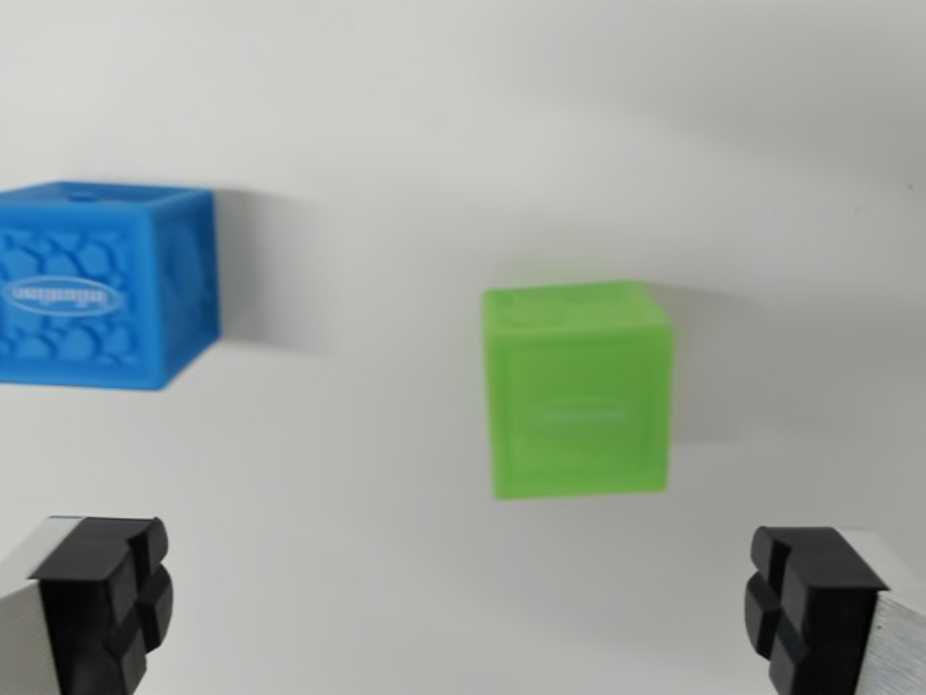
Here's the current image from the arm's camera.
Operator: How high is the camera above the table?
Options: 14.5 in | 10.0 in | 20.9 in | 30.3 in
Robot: 10.0 in
